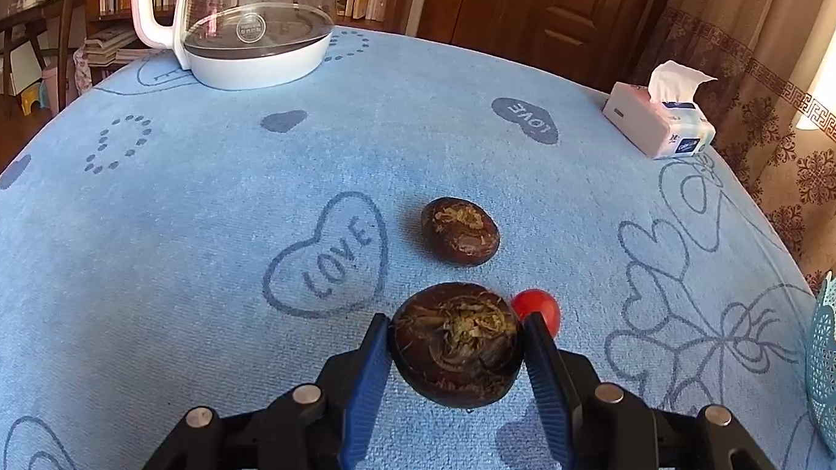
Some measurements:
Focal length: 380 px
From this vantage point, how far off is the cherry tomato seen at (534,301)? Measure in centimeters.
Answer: Approximately 16.1cm
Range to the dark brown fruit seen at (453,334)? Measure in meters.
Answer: Approximately 0.105m
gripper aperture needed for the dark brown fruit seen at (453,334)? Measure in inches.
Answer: Approximately 1.5in
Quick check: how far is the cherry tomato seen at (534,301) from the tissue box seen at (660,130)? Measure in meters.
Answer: Approximately 0.286m
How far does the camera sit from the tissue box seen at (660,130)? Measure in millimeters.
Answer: Approximately 342mm
